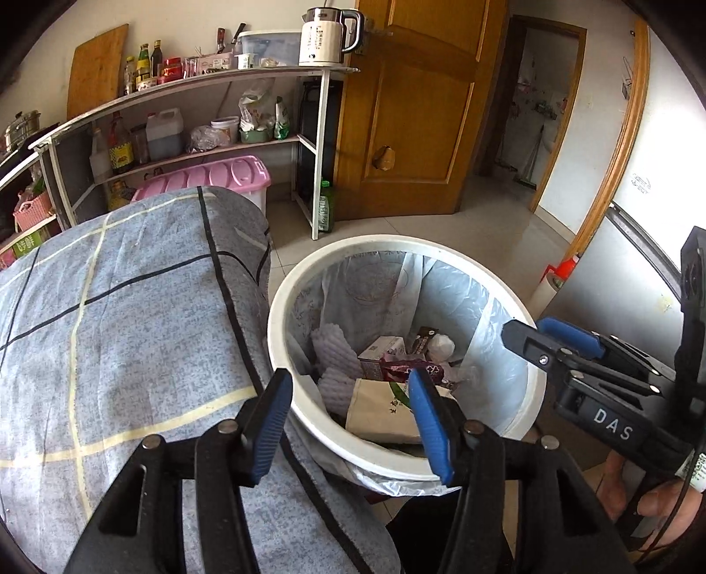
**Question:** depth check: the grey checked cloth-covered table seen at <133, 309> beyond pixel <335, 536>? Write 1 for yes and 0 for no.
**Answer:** 1

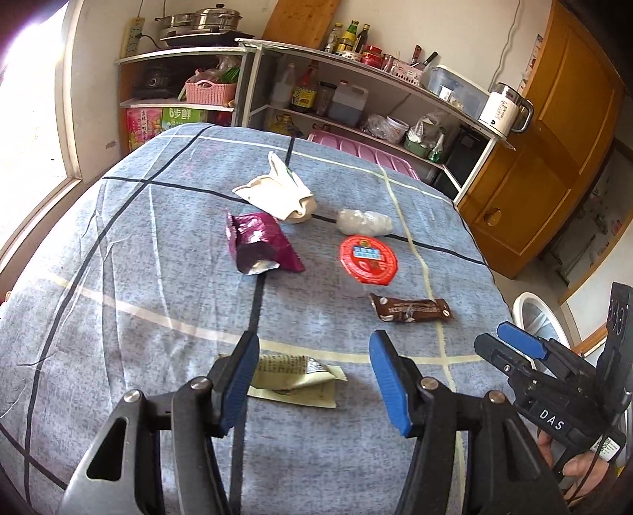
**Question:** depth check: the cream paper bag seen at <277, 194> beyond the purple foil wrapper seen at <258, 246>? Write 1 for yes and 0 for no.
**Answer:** 1

